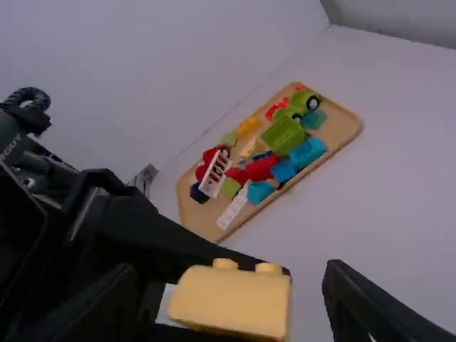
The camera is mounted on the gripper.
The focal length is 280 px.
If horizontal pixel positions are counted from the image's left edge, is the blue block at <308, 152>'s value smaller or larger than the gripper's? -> larger
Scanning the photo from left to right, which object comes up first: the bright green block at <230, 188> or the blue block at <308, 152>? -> the bright green block
